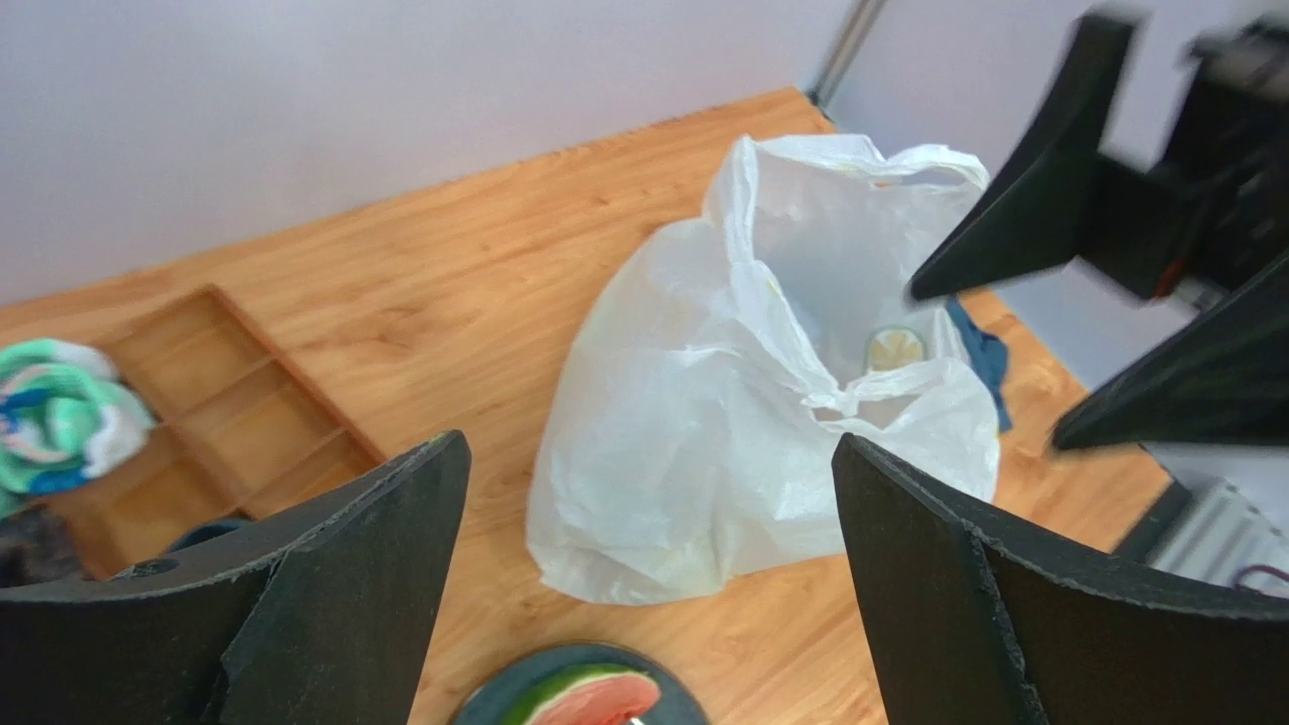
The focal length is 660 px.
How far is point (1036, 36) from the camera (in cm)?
72.1
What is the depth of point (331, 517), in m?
0.093
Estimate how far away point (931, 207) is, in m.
0.528
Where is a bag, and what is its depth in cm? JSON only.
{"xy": [758, 348], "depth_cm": 34.3}
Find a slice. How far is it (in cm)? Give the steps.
Position in the image: (592, 693)
Edges: (525, 694), (660, 694)
Apparent span = 660 - 525 = 135 px
Actual span ≈ 9.7 cm
Distance = focal length · actual span / apparent span = 660 · 9.7 / 135 = 47.4 cm
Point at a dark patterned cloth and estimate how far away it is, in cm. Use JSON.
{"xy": [37, 550], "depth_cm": 39.2}
